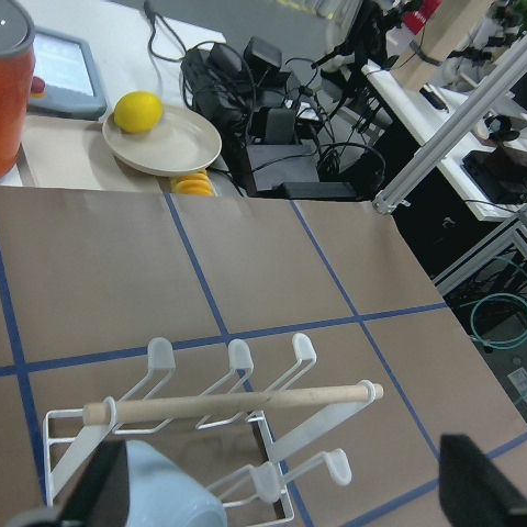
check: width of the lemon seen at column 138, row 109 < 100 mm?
yes

